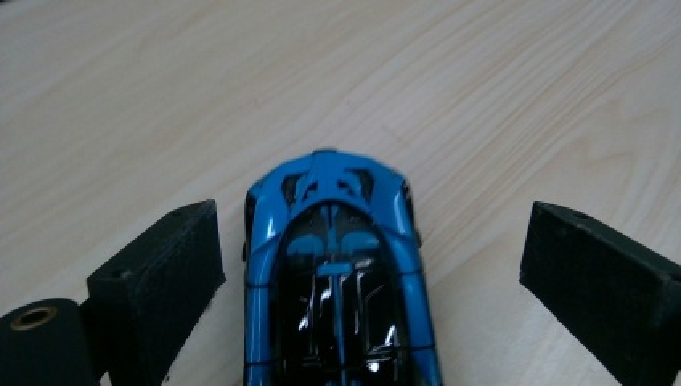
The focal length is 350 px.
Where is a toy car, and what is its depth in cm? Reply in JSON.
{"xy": [339, 324], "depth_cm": 10.6}
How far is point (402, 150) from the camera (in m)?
0.180
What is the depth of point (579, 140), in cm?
18.1
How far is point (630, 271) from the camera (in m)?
0.065
